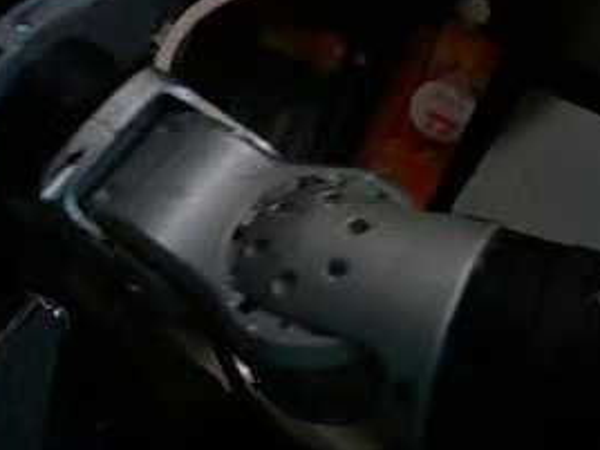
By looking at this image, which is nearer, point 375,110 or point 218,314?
point 218,314

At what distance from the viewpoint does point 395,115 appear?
911 mm

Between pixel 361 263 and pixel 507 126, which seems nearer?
pixel 361 263

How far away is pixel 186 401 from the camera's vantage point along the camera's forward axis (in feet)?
0.881

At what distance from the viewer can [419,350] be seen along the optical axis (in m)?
0.213

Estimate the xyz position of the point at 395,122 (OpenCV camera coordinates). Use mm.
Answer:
(97, -105, 911)

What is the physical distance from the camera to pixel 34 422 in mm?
99

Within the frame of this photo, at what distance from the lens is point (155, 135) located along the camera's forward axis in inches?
10.12

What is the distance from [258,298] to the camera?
23.2cm

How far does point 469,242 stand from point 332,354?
0.043 m

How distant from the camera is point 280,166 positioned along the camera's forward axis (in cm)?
25.2

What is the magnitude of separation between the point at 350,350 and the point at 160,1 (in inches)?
5.04

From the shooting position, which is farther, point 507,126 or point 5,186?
point 507,126

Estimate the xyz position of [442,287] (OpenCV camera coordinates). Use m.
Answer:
(0.033, 0.014, 0.213)

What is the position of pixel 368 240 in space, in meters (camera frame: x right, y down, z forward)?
(0.017, 0.004, 0.225)

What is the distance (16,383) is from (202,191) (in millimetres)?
157

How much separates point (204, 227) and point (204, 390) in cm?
6.4

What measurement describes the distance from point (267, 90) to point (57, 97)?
0.633 metres

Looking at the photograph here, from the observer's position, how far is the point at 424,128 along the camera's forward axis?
90.8cm

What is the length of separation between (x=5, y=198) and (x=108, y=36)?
57 millimetres

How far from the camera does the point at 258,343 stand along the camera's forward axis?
22.9 centimetres
